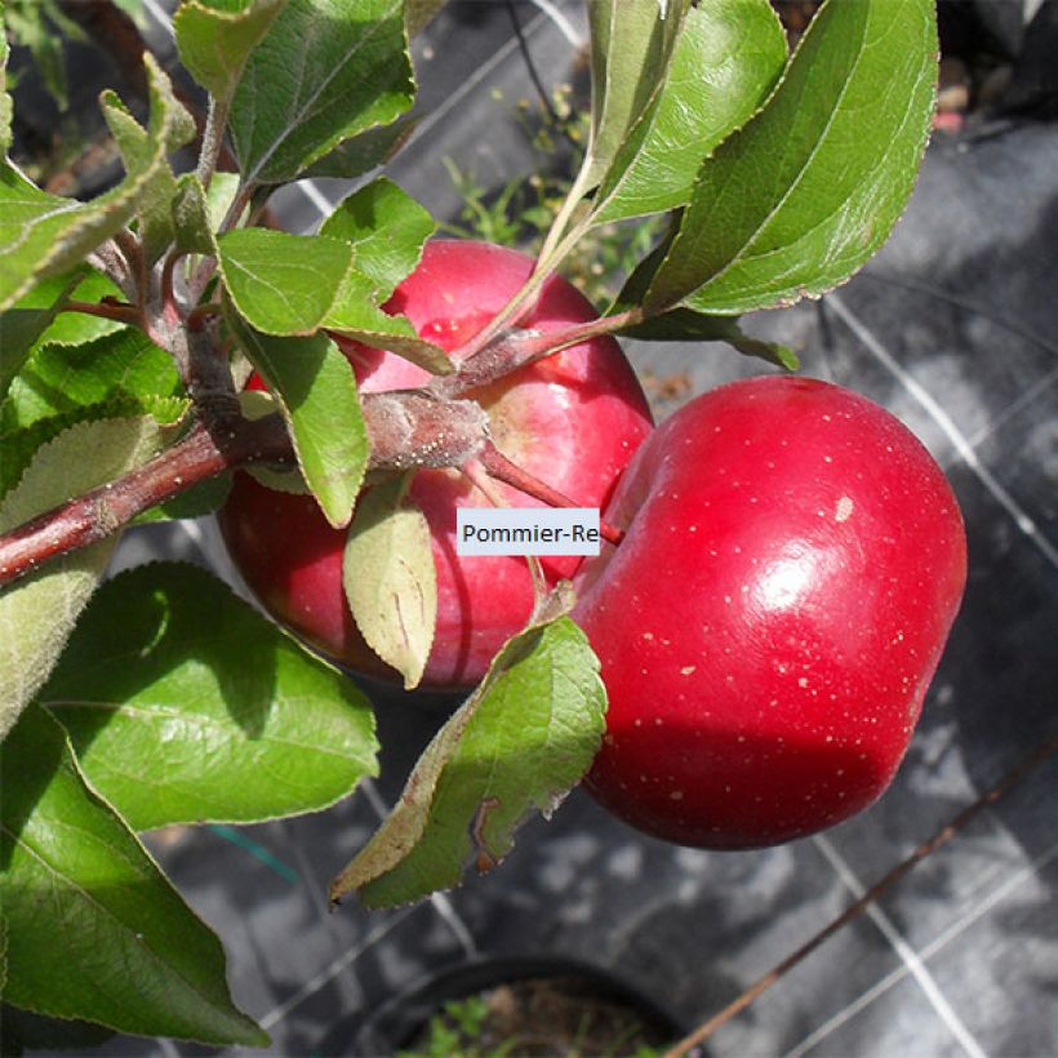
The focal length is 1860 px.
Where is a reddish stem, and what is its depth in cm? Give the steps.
Position in the image: (534, 487)
Opposite edges: (479, 452), (621, 539)
Span in the image = √((621 - 479)² + (539 - 452)²) = 167 px
Actual span ≈ 2.5 cm
Depth = focal length × actual span / span in the image = 1860 × 2.5 / 167 = 27.8 cm
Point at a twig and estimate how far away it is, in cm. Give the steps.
Position in the image: (523, 351)
Opposite edges: (427, 387), (641, 310)
Span in the image = √((641 - 427)² + (387 - 310)²) = 227 px
Actual span ≈ 3.5 cm
Depth = focal length × actual span / span in the image = 1860 × 3.5 / 227 = 28.7 cm
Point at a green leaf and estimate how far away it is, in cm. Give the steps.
Position in the image: (204, 705)
Opposite edges: (67, 645), (374, 772)
Span in the image = √((374 - 67)² + (772 - 645)²) = 332 px
Actual span ≈ 5.6 cm
Depth = focal length × actual span / span in the image = 1860 × 5.6 / 332 = 31.4 cm
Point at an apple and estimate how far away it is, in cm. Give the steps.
Position in the image: (767, 613)
Opposite edges: (701, 845), (832, 385)
Span in the image = √((832 - 701)² + (845 - 385)²) = 478 px
Actual span ≈ 7.2 cm
Depth = focal length × actual span / span in the image = 1860 × 7.2 / 478 = 28.0 cm
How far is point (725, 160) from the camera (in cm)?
26.3
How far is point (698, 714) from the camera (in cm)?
27.6
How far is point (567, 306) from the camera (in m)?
0.311
